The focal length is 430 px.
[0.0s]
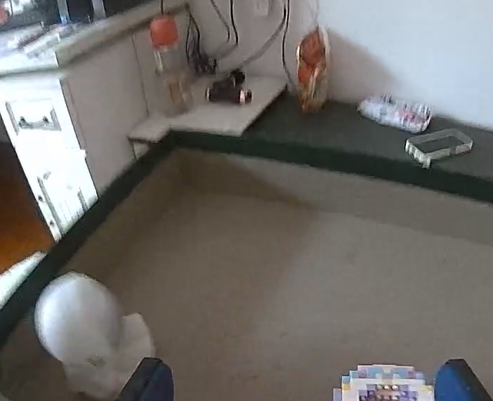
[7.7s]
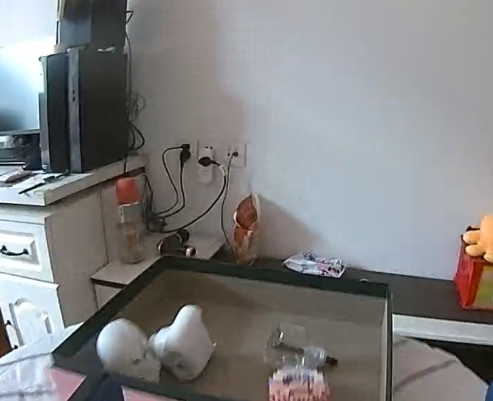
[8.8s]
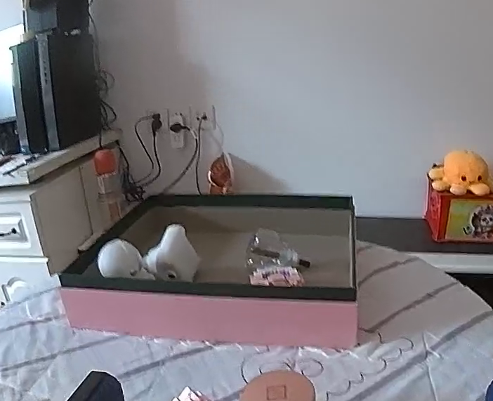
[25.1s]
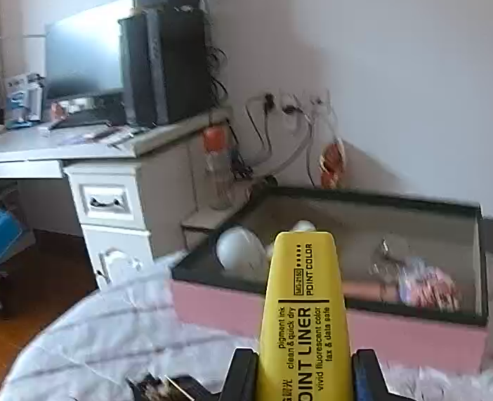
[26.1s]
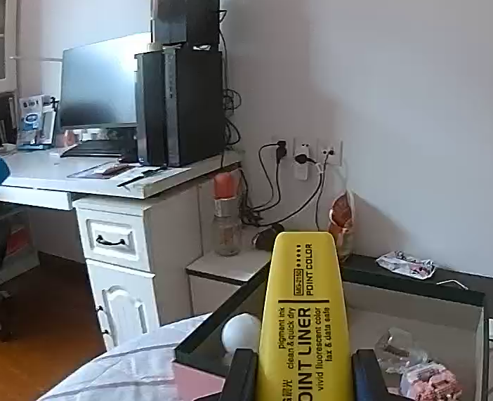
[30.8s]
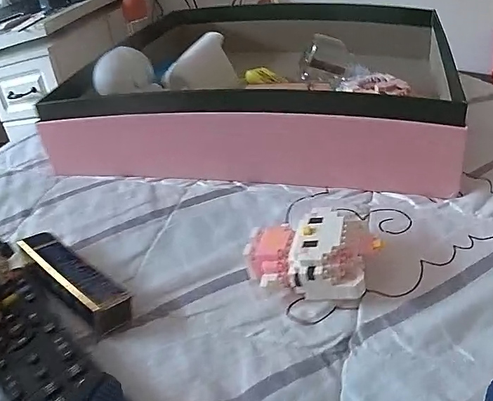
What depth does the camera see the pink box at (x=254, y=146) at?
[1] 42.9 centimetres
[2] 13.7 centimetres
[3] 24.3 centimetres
3
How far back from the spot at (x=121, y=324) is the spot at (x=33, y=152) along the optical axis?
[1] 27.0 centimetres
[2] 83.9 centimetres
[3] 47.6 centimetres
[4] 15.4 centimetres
4
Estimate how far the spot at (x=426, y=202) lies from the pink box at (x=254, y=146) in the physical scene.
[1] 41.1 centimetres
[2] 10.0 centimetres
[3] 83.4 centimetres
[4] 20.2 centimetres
2
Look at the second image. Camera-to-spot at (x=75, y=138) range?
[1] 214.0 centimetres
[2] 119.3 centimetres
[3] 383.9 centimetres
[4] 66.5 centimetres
2
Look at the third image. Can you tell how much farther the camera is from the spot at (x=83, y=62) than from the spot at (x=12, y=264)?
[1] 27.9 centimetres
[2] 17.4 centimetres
2
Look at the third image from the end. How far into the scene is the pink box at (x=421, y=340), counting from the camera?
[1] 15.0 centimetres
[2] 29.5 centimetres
2
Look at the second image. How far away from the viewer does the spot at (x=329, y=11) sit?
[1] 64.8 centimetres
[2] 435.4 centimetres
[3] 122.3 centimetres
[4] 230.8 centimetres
3
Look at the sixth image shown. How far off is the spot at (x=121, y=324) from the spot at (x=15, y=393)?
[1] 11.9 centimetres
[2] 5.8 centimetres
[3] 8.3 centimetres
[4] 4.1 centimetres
2
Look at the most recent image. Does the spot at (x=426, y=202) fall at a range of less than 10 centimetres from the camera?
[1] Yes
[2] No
2
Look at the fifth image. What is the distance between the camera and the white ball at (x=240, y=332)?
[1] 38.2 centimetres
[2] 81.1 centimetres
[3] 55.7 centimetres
1
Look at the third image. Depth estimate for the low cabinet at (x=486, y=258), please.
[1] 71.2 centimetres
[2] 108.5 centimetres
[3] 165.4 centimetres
2
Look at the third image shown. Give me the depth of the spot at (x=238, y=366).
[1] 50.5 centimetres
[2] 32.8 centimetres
2
